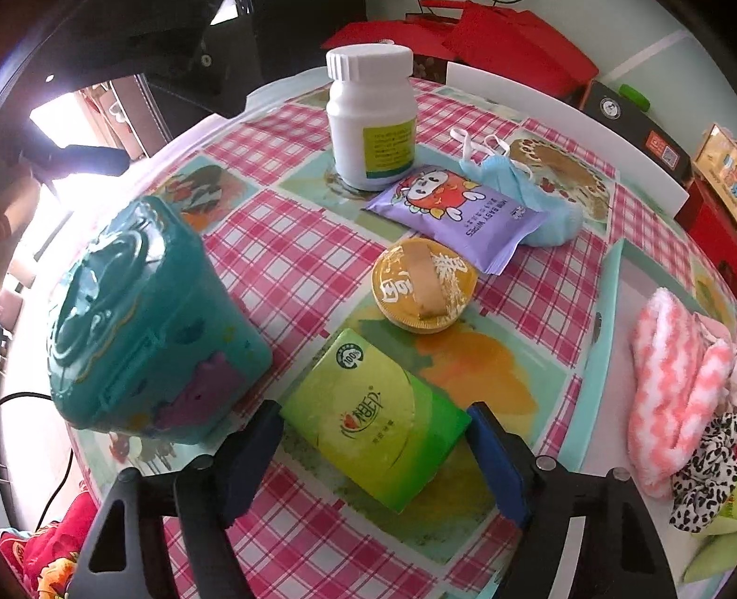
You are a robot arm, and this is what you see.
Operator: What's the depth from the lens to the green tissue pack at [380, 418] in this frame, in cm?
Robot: About 9.6 centimetres.
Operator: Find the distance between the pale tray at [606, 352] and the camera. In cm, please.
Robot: About 9.8 centimetres.
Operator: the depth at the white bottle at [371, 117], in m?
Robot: About 0.145 metres.
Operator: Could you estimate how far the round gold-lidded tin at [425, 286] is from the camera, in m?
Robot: About 0.131 metres.
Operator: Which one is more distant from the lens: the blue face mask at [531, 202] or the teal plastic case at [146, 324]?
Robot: The blue face mask.
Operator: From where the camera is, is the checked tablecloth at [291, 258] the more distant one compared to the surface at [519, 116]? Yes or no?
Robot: No.
